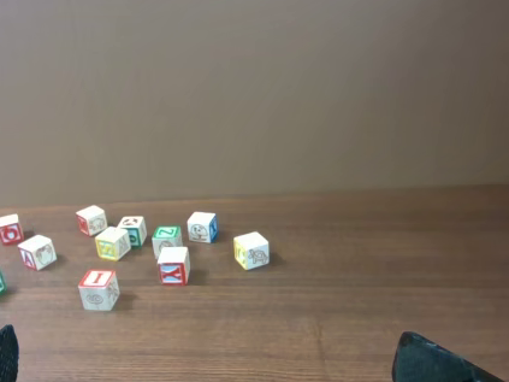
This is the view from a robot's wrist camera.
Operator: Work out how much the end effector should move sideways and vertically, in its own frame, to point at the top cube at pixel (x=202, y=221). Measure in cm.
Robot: Move the gripper 0.6 centimeters left and 15.3 centimeters down.
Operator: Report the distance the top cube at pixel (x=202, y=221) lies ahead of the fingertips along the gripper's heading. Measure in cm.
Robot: About 37.7 centimeters along the axis.
